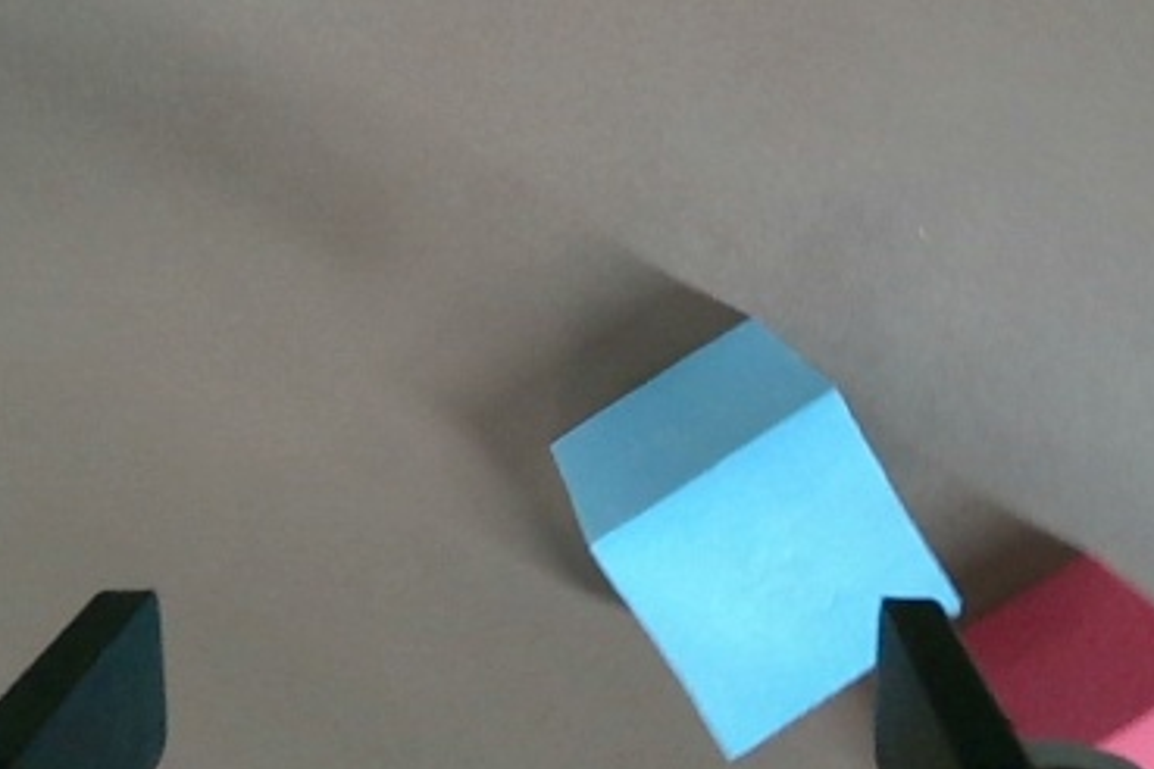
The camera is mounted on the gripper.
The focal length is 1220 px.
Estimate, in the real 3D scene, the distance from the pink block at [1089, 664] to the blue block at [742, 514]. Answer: 0.116 meters
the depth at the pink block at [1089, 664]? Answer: 0.297 meters
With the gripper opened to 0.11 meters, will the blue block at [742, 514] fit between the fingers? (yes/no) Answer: yes
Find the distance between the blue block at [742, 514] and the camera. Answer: 0.247 meters
